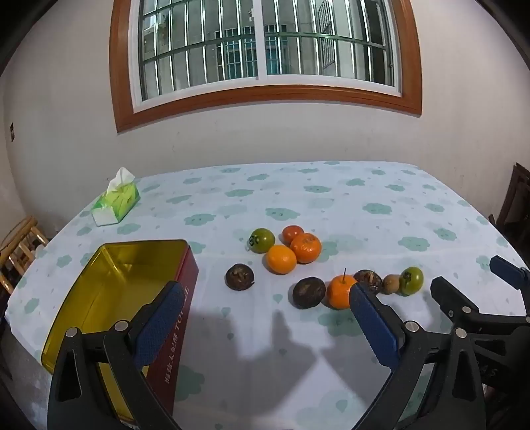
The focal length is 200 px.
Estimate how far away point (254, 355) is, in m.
0.18
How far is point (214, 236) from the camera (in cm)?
36.3
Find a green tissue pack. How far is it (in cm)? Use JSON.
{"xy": [120, 197], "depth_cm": 42.7}
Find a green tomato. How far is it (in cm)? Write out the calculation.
Location: (262, 239)
Endpoints: (254, 251), (268, 230)
Apparent size = √((268 - 254)² + (251 - 230)²) = 25 px
Physical size ≈ 4.0 cm
Distance = focal length · physical size / apparent size = 200 · 4.0 / 25 = 32.0 cm
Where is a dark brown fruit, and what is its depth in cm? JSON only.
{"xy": [368, 277], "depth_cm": 23.3}
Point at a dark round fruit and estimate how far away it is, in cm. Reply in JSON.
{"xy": [310, 290], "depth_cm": 22.0}
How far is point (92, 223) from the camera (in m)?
0.42
